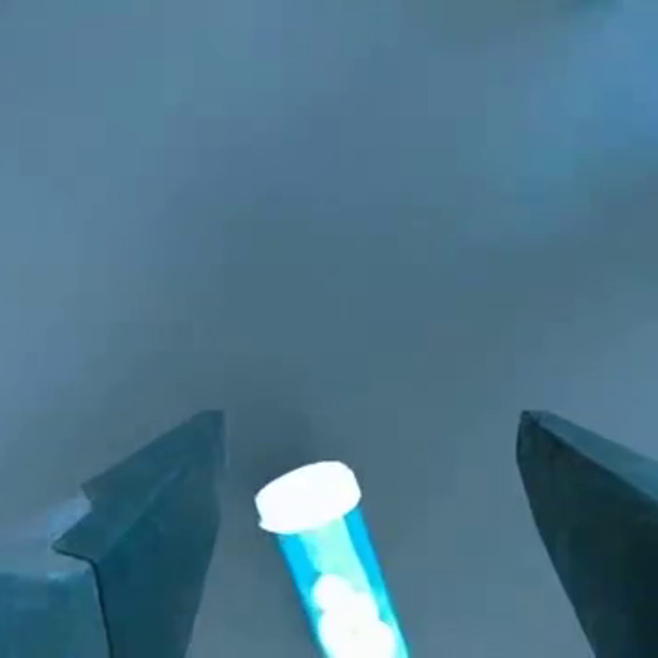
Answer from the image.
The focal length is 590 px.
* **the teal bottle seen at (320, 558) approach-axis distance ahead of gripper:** 2.2 centimeters
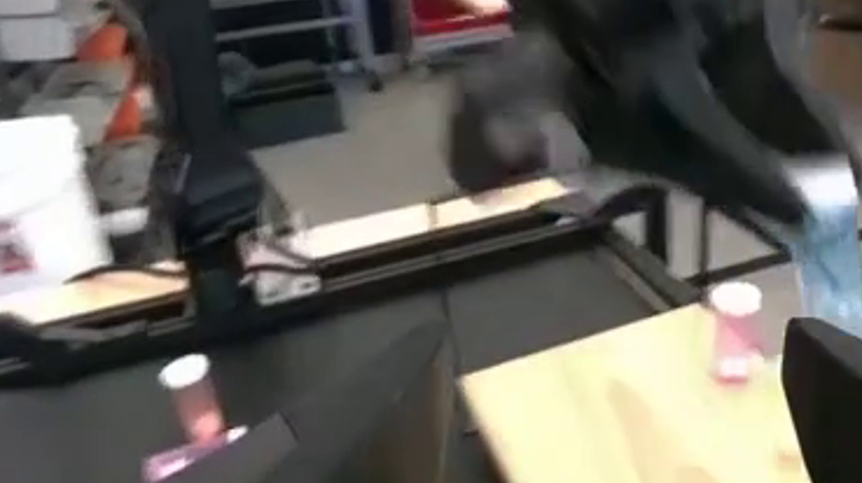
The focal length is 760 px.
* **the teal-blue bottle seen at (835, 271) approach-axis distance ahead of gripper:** 14.8 centimeters
